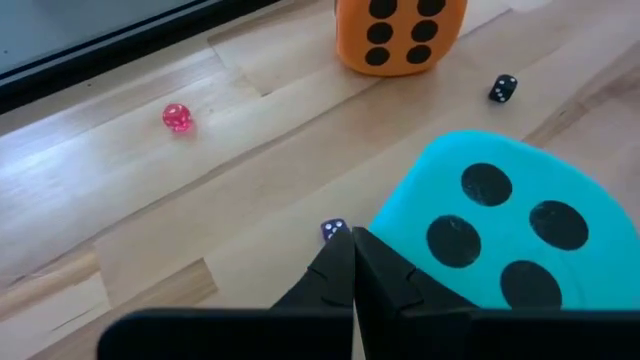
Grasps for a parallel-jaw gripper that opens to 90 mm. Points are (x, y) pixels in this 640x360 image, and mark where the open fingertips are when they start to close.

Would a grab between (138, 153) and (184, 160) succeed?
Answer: No

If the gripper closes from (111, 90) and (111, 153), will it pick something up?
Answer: No

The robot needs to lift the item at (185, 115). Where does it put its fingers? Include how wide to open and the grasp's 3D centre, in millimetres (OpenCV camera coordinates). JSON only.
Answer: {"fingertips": [[155, 120], [205, 122]], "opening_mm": 37, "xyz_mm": [-100, -43, 227]}

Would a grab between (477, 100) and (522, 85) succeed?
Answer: Yes

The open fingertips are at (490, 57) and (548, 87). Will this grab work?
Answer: No

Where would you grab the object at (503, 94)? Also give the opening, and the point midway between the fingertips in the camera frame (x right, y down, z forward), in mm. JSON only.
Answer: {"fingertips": [[476, 82], [524, 104]], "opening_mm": 36, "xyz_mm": [127, -64, 231]}

